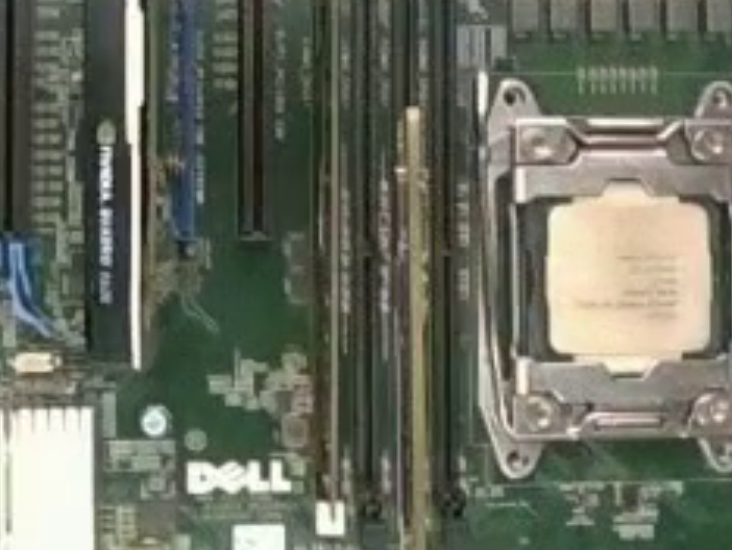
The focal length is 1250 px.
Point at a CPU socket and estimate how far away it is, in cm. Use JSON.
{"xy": [611, 279], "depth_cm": 31.9}
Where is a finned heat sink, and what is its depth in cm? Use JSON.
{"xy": [4, 495], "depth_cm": 30.3}
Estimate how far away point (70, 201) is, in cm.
31.2
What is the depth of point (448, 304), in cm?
31.8
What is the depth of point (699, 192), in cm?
32.2
